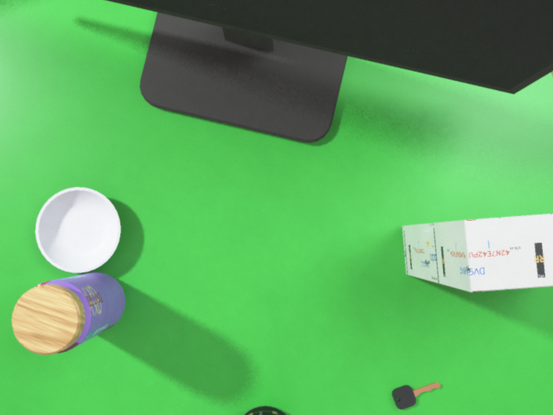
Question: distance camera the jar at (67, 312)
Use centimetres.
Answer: 46.4 cm

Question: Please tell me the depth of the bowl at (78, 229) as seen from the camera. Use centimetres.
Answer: 60.3 cm

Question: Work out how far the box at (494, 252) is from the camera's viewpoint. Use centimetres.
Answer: 40.9 cm

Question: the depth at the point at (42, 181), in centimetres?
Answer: 61.0 cm

